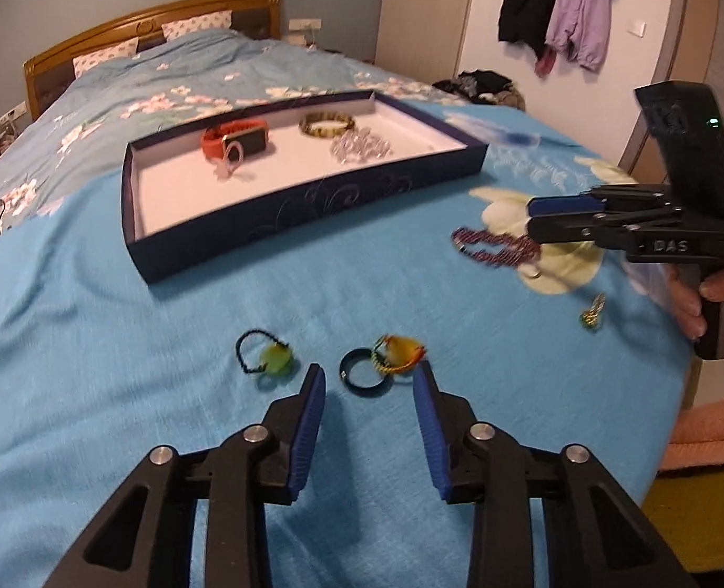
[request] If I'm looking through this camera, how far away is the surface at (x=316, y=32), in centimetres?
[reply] Close to 181.1 cm.
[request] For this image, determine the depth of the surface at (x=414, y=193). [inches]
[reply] The surface at (x=414, y=193) sits about 9.6 in away.
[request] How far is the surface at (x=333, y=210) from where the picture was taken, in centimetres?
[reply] 21.2 cm, roughly.
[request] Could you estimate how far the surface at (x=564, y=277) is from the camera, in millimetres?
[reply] About 196 mm.
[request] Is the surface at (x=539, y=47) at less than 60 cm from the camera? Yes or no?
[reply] no
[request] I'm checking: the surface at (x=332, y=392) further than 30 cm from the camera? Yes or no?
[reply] no
